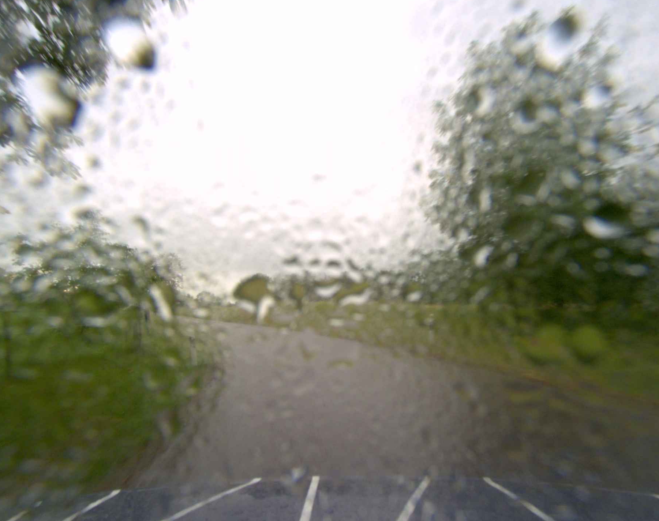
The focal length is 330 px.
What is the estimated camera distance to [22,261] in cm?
967

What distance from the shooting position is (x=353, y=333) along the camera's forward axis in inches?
568

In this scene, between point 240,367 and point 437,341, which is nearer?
point 240,367

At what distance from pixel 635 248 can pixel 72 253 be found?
54.5 feet

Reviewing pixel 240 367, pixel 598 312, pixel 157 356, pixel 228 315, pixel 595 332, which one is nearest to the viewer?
pixel 157 356

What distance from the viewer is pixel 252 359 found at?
32.7 ft

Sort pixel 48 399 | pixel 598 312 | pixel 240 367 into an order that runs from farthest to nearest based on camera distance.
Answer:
pixel 598 312, pixel 240 367, pixel 48 399

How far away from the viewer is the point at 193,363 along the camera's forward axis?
25.8 ft

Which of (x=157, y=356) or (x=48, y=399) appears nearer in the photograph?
(x=48, y=399)

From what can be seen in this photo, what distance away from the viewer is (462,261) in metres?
12.2

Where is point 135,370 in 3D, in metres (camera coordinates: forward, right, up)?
(7.27, -4.53, -2.55)

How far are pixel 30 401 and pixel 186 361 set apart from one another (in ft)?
12.1

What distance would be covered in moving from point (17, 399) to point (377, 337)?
33.8ft

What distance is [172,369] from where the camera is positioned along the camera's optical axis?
818 cm

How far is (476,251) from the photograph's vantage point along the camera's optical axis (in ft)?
38.7

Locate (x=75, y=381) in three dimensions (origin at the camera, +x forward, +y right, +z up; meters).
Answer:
(6.12, -5.06, -2.39)

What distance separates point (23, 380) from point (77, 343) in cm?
525

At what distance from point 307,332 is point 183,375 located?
423 inches

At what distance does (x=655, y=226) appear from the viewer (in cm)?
959

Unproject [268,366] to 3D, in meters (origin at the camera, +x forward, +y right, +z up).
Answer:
(8.64, -1.70, -2.88)

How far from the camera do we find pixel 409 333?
12.0 m

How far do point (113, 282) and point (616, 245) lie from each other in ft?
49.5

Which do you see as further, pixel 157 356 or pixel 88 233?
pixel 88 233
